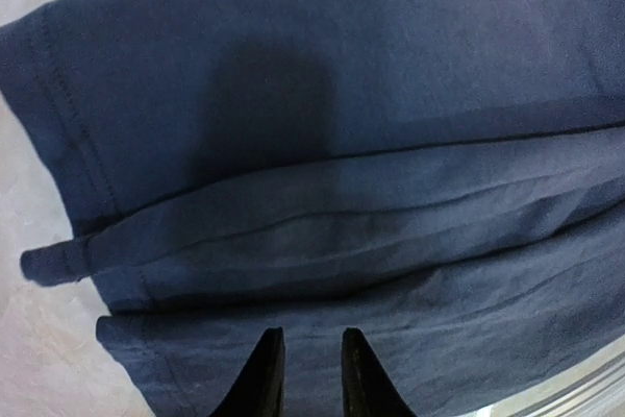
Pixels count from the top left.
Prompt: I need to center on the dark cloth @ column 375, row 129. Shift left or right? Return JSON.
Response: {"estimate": "right"}

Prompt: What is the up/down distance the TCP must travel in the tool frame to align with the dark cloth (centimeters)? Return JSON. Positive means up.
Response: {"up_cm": 4.7}

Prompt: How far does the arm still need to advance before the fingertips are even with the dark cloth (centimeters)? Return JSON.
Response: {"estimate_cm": 5.0}

